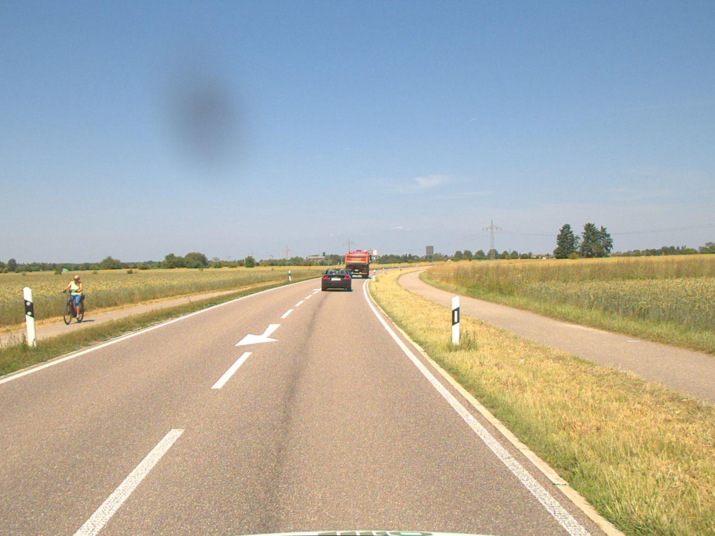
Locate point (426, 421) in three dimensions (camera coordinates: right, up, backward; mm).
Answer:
(679, -1451, -7157)

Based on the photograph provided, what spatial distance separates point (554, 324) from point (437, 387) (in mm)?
12484

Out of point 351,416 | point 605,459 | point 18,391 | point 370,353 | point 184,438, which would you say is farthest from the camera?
point 370,353

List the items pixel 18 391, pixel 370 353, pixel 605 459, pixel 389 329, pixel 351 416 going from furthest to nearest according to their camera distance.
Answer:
1. pixel 389 329
2. pixel 370 353
3. pixel 18 391
4. pixel 351 416
5. pixel 605 459

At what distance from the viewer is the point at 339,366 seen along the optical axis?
10818 mm

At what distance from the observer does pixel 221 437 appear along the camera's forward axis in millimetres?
6396

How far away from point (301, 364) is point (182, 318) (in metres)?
9.72

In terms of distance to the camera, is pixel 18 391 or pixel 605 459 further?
pixel 18 391

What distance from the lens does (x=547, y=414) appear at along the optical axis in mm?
7171

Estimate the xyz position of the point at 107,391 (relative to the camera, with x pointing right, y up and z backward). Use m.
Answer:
(-2.98, -1.41, -8.50)

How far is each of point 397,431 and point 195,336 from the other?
9197 millimetres

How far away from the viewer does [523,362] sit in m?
11.1

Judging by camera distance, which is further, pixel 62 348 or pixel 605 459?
pixel 62 348

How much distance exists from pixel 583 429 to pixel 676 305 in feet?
46.6

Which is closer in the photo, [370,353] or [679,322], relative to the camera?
[370,353]

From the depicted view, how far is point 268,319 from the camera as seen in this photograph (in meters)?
19.7

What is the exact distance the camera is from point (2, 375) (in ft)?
32.4

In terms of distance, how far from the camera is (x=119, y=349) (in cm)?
1273

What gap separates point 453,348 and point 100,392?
20.3 ft

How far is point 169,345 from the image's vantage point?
13.5 metres

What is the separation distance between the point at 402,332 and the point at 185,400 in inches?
369

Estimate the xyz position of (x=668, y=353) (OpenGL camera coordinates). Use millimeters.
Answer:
(5862, -1547, -13786)

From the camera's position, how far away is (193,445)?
6.02m
